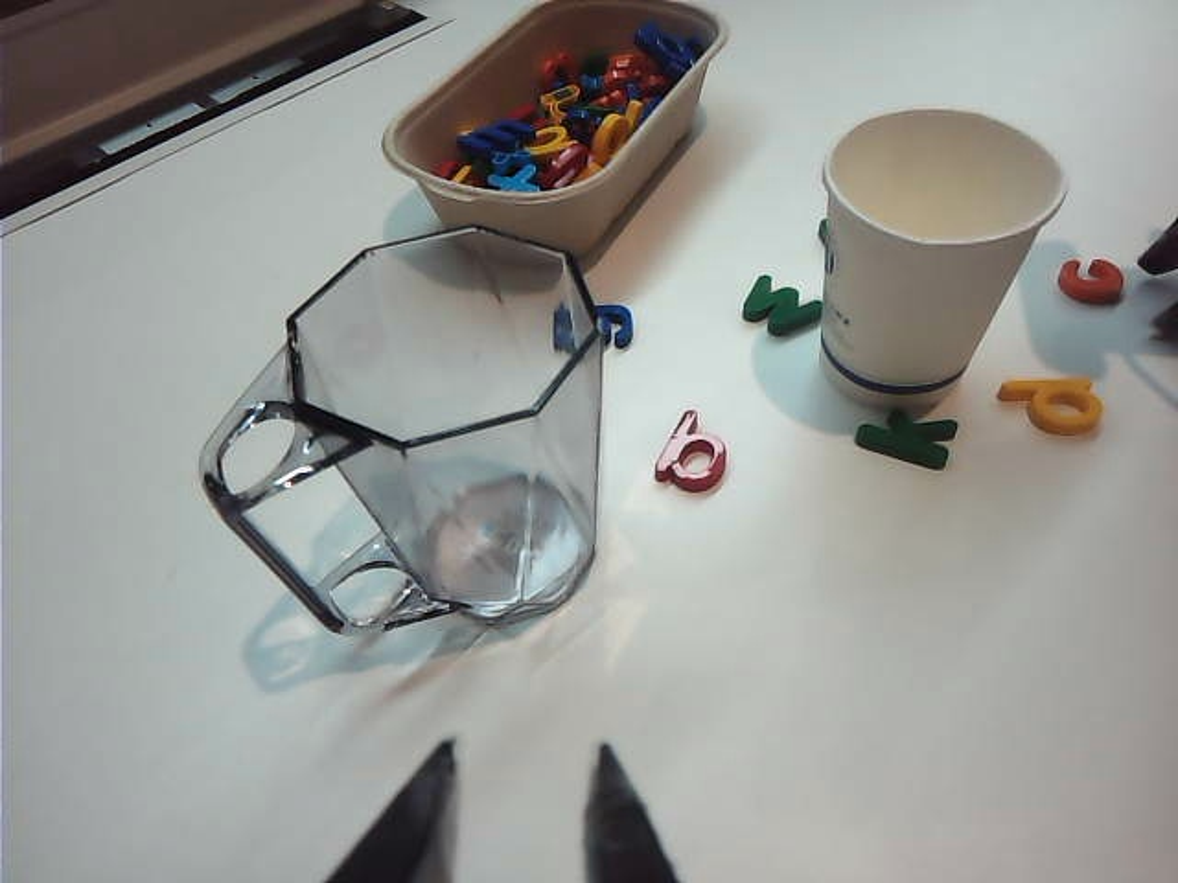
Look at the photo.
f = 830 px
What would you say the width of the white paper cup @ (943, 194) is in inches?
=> 2.5 inches
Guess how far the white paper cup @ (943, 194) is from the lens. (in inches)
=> 11.8 inches
